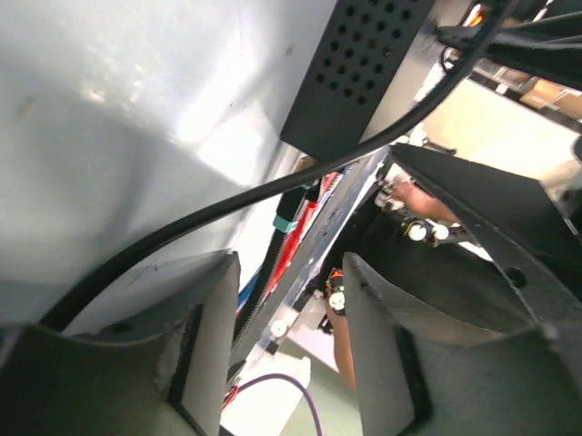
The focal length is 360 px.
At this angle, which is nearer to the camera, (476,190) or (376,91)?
(376,91)

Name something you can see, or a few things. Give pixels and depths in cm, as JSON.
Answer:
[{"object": "teal-collared plug", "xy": [285, 222], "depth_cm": 15.1}]

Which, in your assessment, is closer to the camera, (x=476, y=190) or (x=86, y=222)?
(x=86, y=222)

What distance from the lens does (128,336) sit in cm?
6.8

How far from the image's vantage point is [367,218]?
3.198 feet

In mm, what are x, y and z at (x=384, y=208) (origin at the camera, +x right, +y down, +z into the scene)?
(244, -17, 959)

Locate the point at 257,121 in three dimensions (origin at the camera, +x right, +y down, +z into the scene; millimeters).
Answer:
(-11, -28, 105)

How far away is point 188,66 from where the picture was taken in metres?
0.065

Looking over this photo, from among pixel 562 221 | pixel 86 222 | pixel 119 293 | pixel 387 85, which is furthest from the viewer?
pixel 562 221

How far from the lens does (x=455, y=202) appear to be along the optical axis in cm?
15.8

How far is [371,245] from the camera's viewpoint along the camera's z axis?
979 millimetres

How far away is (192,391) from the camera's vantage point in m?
0.082

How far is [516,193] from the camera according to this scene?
0.525 ft

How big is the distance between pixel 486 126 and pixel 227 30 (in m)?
3.687

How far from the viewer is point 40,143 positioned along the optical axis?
0.157 ft

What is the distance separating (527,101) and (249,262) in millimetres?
3465

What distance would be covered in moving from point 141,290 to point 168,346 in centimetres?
3.6

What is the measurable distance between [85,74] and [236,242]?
111 mm
